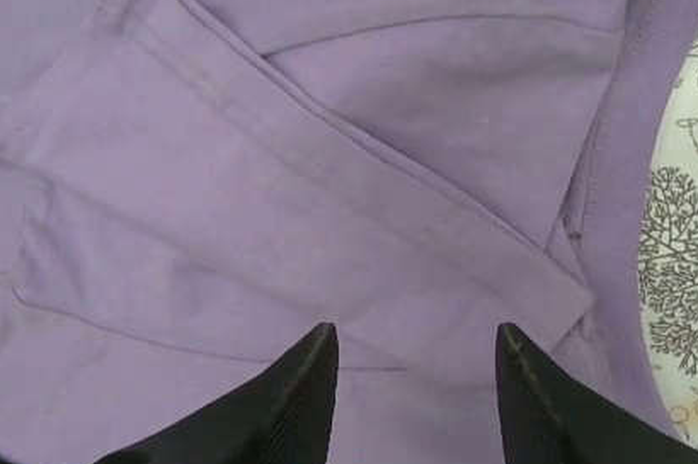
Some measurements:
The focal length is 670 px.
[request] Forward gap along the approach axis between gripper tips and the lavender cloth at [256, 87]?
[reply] 11.0 cm
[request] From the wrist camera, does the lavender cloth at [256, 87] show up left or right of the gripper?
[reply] left
